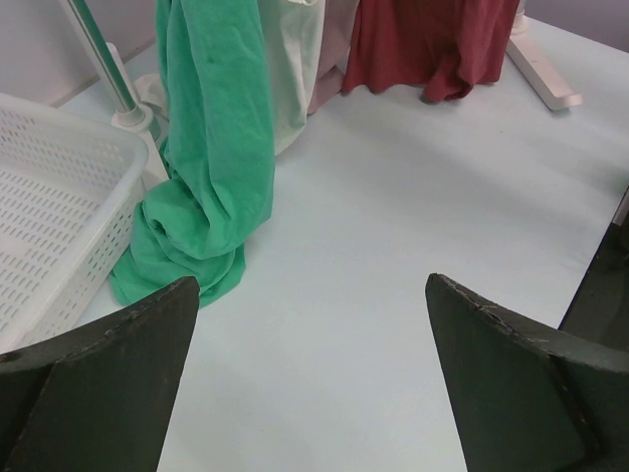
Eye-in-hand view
Question: Which one is closer up, the surface at 520,17 or the surface at 59,184?
[A] the surface at 520,17
[B] the surface at 59,184
Answer: B

Question: depth of the surface at 496,210
[A] 47.0 cm
[B] 23.3 cm
[C] 11.5 cm
Answer: A

Question: At what distance from the camera does the surface at 535,412 appear?
[A] 36.1 cm
[B] 7.6 cm
[C] 16.6 cm
Answer: B

Question: How far away from the viewer does the surface at 456,443 sit?
[A] 17.0 cm
[B] 8.2 cm
[C] 4.0 cm
[D] 35.0 cm
Answer: D

Question: Length of the straight line joining the surface at 456,443 and the surface at 24,174?
[A] 60.3 cm
[B] 119.5 cm
Answer: A

Question: Could you estimate how far the surface at 112,415 is from the camera?
[A] 12.8 cm
[B] 4.0 cm
[C] 8.7 cm
[D] 5.9 cm
Answer: C

